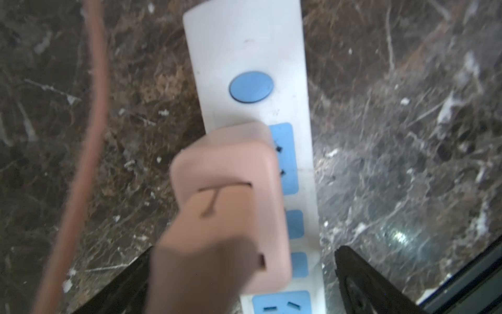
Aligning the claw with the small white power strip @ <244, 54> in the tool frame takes 0.1 cm to the left and 9.1 cm up.
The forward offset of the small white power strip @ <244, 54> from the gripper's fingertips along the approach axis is 3.7 cm.
